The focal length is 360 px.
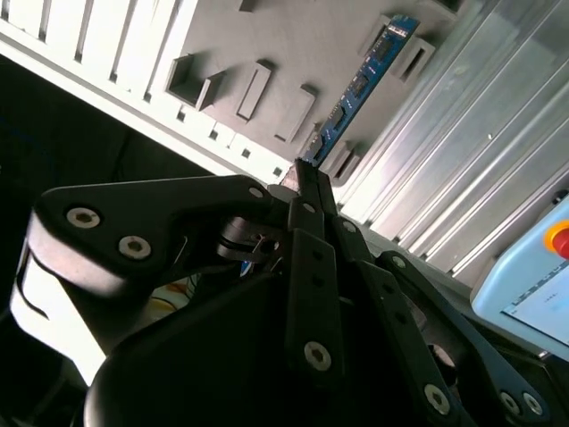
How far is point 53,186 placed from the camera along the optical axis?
142.9cm

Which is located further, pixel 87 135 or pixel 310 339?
pixel 87 135

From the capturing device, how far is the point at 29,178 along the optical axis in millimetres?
1428

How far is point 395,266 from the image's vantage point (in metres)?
0.122

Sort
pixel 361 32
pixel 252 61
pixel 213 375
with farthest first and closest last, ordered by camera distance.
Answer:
pixel 252 61, pixel 361 32, pixel 213 375

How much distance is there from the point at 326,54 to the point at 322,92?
34 mm

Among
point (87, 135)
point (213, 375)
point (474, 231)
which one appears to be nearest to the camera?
point (213, 375)

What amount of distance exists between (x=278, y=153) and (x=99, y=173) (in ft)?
3.990

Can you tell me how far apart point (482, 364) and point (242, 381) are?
0.067m

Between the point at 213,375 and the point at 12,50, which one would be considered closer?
the point at 213,375

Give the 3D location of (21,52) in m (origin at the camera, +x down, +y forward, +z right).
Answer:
(-0.170, 0.366, -0.277)

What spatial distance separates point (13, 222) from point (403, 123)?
181.2 cm

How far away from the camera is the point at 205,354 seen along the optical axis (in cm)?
6.4

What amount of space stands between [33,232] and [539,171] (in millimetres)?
414

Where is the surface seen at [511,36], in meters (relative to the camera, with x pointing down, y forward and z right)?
(-0.151, 0.297, 0.193)

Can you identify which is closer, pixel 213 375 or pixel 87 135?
pixel 213 375

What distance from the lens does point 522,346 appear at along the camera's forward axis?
17.40 inches

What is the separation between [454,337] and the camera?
10.2 centimetres

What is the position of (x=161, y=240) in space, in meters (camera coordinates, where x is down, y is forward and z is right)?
(0.006, 0.079, -0.027)

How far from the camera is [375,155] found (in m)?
0.363

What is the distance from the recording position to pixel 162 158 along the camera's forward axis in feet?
4.167

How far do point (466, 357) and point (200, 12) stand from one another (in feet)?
1.100

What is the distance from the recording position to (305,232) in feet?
0.344
